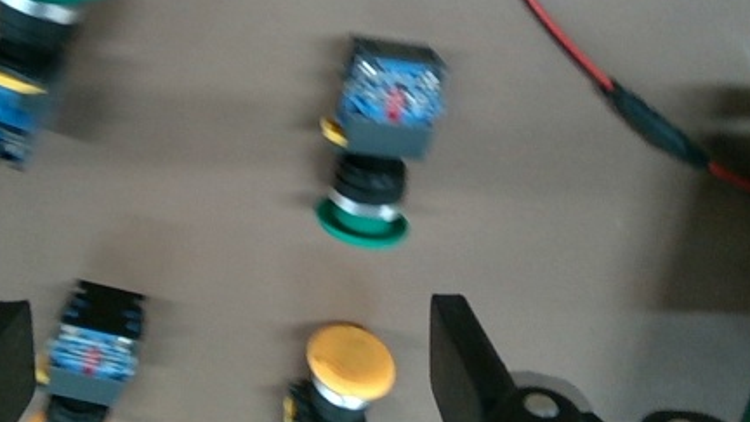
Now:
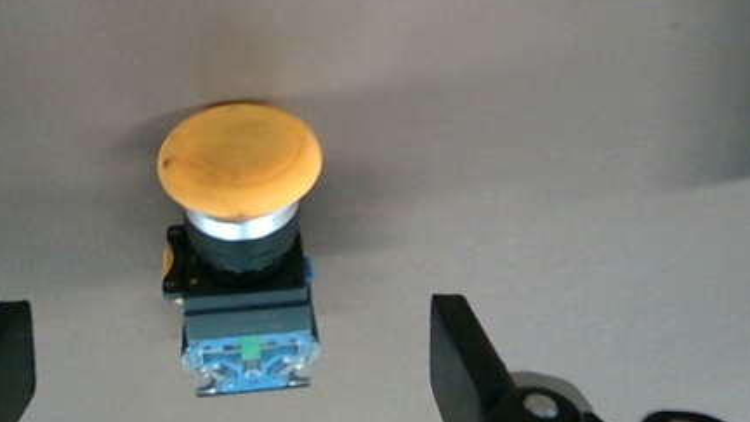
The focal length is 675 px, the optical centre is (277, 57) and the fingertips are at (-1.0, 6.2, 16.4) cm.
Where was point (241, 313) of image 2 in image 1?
out of view
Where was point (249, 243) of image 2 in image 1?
[345, 410]
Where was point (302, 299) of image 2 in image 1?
out of view
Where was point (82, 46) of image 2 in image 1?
[277, 279]
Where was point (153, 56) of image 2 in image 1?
[312, 292]
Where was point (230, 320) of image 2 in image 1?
out of view
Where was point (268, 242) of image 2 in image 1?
[356, 410]
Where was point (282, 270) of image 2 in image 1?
out of view
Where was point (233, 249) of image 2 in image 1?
[336, 410]
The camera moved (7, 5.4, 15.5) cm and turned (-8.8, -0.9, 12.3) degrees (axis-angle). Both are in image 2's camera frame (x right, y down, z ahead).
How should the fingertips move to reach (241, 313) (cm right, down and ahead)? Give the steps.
Same point in image 1: out of view, so can't triangulate
Depth ≈ 17.2 cm
Right of the camera = (x - centre x) · depth / focal length = (241 - 277) · 17.2 / 675 = -0.9 cm
Down from the camera = (y - centre y) · depth / focal length = (313 - 57) · 17.2 / 675 = 6.5 cm
From the fingertips = (right, down, depth) - fingertips = (-0.9, 6.5, 17.2) - (-1.0, 6.2, 16.4) = (0.1, 0.3, 0.8) cm
Between the fingers? maybe
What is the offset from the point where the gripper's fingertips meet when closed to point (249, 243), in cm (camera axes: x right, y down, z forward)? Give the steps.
Same point in image 1: (345, 410)
Lens distortion: small
Without the rotation = (345, 410) rotated by (8.8, 0.9, -12.3) degrees = (410, 267)
Parallax in x = 410 - 249 = 161 px
Pixels from centre = 410 - 277 = 133 px
Depth = (focal length · move right - pixels from centre · move ahead) / parallax = (675 · 7 - 133 · 15.5) / 161 = (4725 - 2061.5) / 161 = 2663.5 / 161 = 16.5 cm
Right of the camera = (x - centre x) · depth / focal length = (249 - 277) · 16.5 / 675 = -0.7 cm
Down from the camera = (y - centre y) · depth / focal length = (243 - 57) · 16.5 / 675 = 4.5 cm
From the fingertips = (right, down, depth) - fingertips = (-0.7, 4.5, 16.5) - (-1.0, 6.2, 16.4) = (0.3, -1.7, 0.1) cm
Between the fingers? maybe
